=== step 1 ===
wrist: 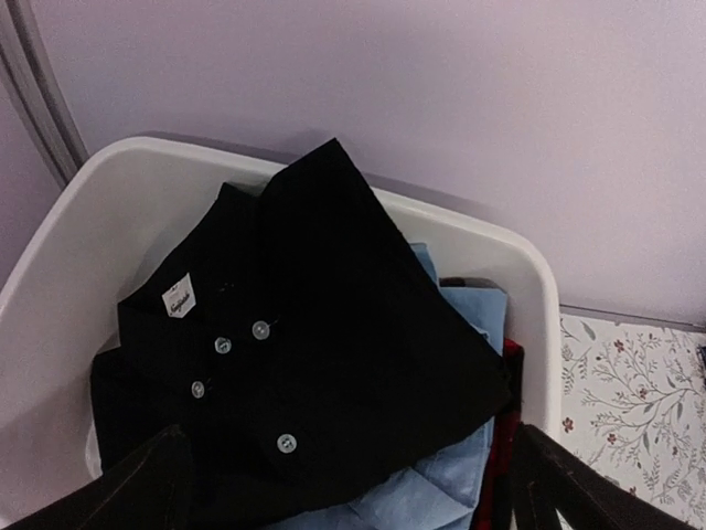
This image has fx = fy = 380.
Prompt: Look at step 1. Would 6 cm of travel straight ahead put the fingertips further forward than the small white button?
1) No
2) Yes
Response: 1

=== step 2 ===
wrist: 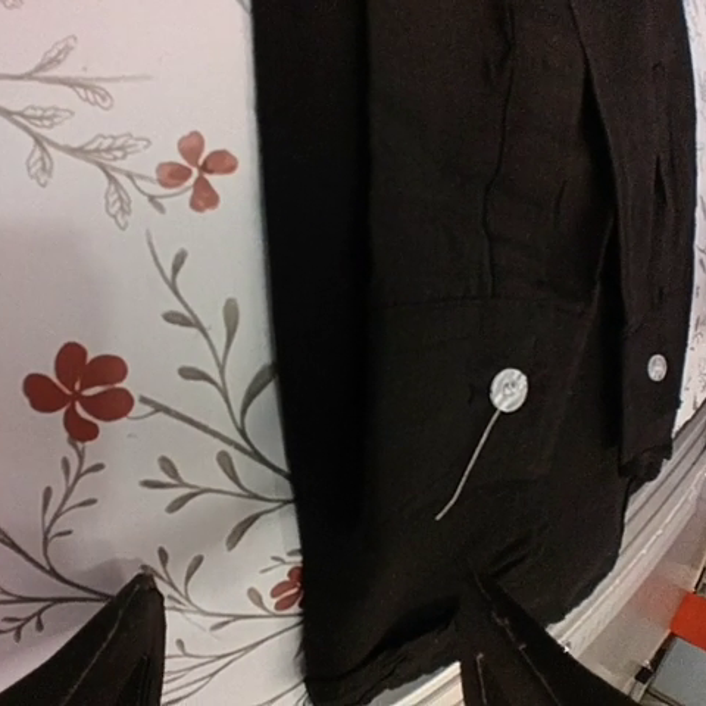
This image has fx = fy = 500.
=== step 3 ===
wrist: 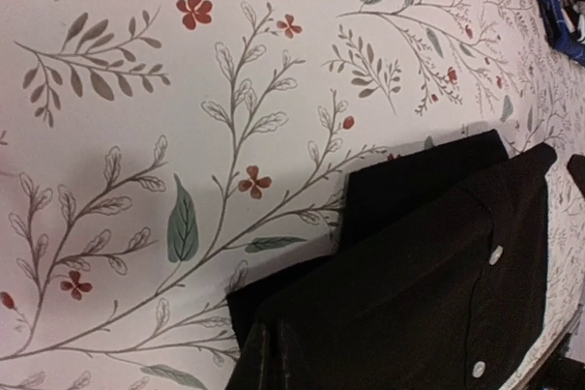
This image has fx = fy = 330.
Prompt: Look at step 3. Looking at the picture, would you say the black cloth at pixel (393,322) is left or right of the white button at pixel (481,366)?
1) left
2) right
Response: 1

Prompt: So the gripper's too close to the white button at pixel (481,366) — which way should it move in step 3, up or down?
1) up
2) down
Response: 1

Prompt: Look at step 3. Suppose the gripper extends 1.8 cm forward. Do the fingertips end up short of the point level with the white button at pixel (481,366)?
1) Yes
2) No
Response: 1

